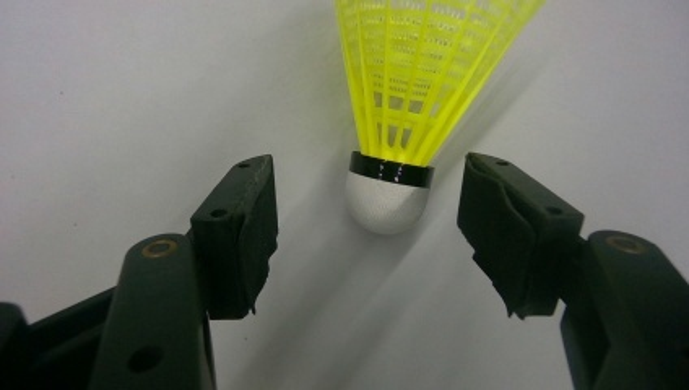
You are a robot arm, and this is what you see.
the spot at pixel (229,226) vs the white cork near (387,200) nearer = spot at pixel (229,226)
the spot at pixel (476,121) vs the spot at pixel (381,228) nearer = spot at pixel (381,228)
the spot at pixel (407,153) vs the spot at pixel (530,90) nearer = spot at pixel (407,153)
